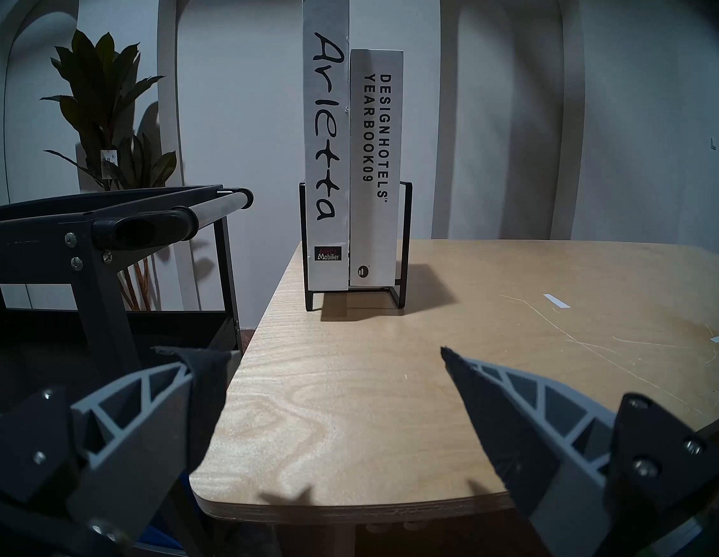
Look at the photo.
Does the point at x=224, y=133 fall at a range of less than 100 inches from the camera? Yes.
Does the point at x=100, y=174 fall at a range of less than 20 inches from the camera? No.
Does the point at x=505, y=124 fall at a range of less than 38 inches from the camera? No.
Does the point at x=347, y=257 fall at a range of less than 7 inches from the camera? No.
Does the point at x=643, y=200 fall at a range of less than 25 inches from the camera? No.
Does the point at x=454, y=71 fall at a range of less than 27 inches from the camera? No.
